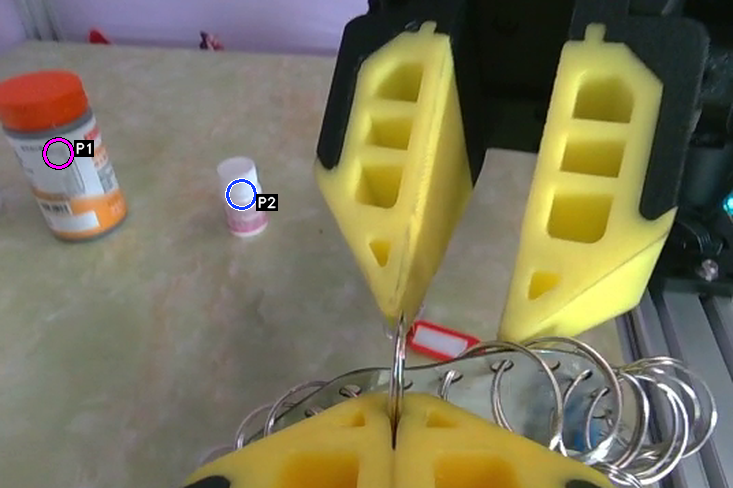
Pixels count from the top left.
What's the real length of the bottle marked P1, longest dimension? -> 0.12 m.
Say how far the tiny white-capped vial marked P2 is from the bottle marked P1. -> 0.12 m.
